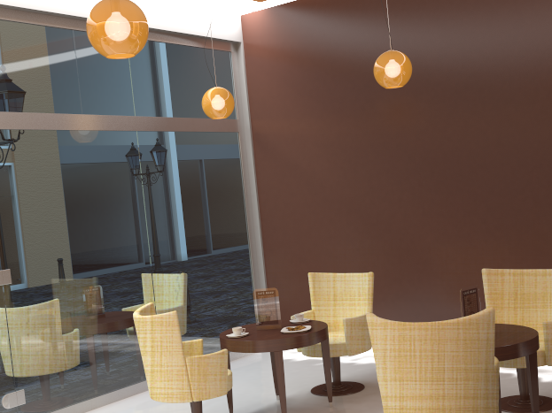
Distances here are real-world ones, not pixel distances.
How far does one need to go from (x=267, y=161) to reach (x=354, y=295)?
2362mm

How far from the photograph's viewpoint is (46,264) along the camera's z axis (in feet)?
22.0

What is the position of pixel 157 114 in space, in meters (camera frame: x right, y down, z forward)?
(-1.18, -0.92, 7.90)

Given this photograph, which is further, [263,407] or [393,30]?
[393,30]

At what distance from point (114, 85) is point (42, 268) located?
1.91 metres

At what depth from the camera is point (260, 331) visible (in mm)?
6271

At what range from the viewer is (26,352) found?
6.49 meters

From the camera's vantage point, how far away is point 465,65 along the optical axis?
726cm

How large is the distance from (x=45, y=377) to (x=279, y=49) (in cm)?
424

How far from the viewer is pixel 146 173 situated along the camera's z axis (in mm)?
7723

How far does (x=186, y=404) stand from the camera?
6836 millimetres

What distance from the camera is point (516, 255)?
7.03 m

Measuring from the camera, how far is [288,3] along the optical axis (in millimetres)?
8522

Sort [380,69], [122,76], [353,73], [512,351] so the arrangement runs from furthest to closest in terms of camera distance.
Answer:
[353,73] → [122,76] → [380,69] → [512,351]

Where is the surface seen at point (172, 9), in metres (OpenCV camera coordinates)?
(-1.05, -1.99, 8.05)

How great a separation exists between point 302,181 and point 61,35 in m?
2.94

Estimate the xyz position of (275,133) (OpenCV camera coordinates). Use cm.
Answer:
(-1, -81, 875)

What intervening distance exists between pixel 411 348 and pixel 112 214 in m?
3.87

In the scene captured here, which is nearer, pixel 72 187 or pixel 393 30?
pixel 72 187

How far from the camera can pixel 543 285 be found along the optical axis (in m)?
6.03

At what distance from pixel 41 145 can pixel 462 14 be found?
12.9 feet

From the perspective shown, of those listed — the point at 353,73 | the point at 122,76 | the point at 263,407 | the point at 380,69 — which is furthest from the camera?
the point at 353,73

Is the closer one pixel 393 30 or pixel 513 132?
pixel 513 132
